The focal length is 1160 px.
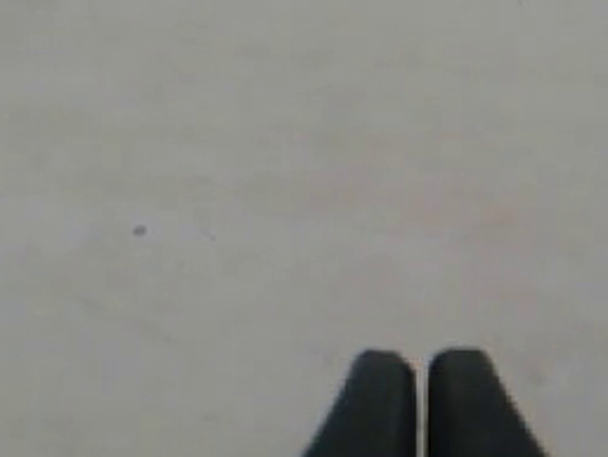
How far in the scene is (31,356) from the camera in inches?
13.74

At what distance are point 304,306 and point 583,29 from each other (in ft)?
0.637

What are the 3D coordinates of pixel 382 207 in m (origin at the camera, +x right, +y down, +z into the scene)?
(0.026, -0.007, 0.392)

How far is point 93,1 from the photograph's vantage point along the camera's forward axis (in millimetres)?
501

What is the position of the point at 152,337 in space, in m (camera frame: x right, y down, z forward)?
(-0.043, 0.031, 0.352)

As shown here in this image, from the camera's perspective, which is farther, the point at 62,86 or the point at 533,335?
the point at 62,86

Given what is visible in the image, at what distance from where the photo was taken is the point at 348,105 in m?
0.437

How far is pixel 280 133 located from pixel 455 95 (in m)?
0.069

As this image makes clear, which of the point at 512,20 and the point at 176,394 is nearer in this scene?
the point at 176,394

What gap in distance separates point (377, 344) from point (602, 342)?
0.218ft

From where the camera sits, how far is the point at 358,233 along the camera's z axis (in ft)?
1.254

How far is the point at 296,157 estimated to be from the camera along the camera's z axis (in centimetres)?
41.4

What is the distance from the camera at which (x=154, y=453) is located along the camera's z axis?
321mm

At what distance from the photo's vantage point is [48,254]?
1.248ft

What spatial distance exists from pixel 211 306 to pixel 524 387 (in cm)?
9.7

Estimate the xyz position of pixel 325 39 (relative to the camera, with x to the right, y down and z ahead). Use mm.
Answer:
(8, -77, 473)

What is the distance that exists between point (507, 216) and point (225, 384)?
11.2 centimetres

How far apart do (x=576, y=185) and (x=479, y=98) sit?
0.201ft

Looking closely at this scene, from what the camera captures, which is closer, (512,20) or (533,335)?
(533,335)

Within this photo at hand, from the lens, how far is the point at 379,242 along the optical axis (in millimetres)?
379

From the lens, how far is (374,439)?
0.097 meters
